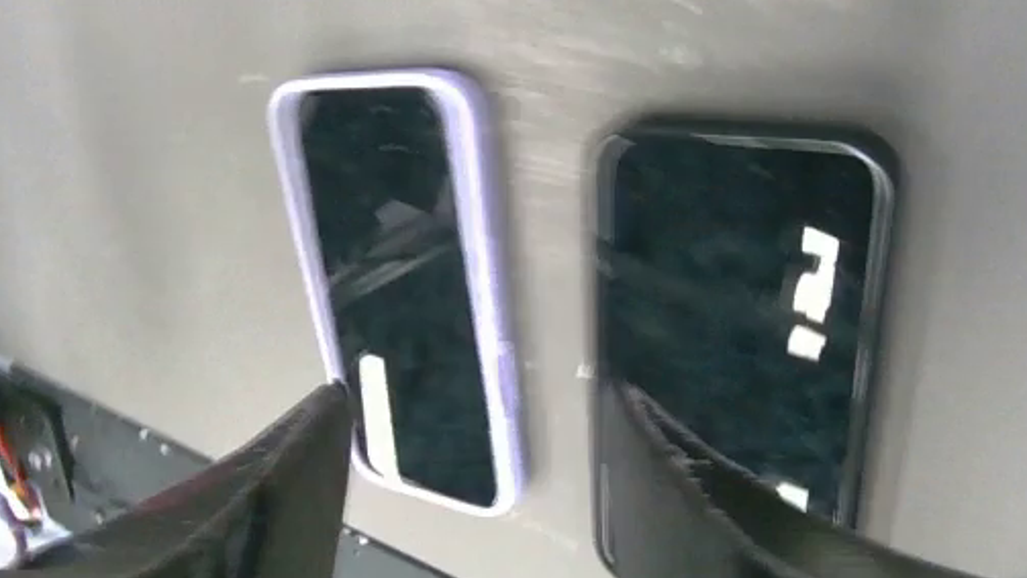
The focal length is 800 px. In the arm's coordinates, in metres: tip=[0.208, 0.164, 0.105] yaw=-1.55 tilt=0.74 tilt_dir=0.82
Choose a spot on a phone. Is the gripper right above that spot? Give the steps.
Phone: pixel (382, 152)
Where the gripper would land: (644, 274)
Error right in the image ≈ -0.087 m
Error up in the image ≈ 0.022 m
Image right, in the arm's axes = (cos(yaw), sin(yaw)) = (cos(-1.55), sin(-1.55)) = (0.021, -1.000)
Image up, in the arm's axes = (-sin(yaw), cos(yaw)) = (1.000, 0.021)
Move = error right · image right + error up · image up = -0.087 · (0.021, -1.000) + 0.022 · (1.000, 0.021) = (0.020, 0.087) m
Goal = tip + move = (0.208, 0.164) + (0.020, 0.087) = (0.228, 0.251) m
Distance to move = √(0.020² + 0.087²) = 0.089 m
Lined up (within 0.02 m)? 0.089 ≥ 0.02, so no
